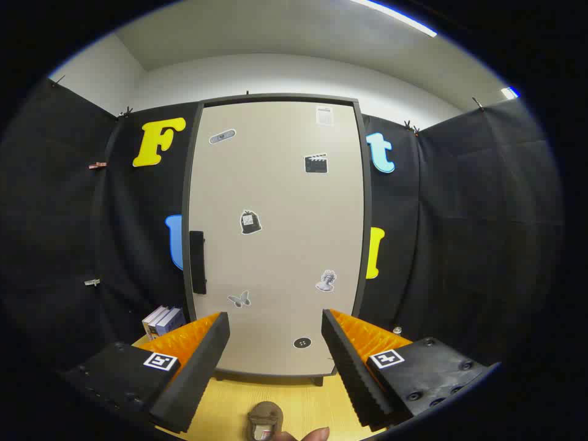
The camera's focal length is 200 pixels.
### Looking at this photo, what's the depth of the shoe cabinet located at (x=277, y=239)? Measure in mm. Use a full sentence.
The z-distance from the camera to the shoe cabinet located at (x=277, y=239) is 364 millimetres.

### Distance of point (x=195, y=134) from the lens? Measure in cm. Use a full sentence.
The camera is separated from point (x=195, y=134) by 35.9 centimetres.

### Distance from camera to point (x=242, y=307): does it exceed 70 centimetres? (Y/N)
N

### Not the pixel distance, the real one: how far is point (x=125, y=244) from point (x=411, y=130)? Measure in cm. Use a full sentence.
The 3D distance between point (x=125, y=244) and point (x=411, y=130) comes to 182.4 centimetres.

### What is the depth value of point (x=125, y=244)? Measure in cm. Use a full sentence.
Relative to the camera, point (x=125, y=244) sits at a depth of 74.9 centimetres.

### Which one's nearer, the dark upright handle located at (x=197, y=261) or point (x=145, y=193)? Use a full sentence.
Comparing the dark upright handle located at (x=197, y=261) with point (x=145, y=193), the nearer to the camera is the dark upright handle located at (x=197, y=261).

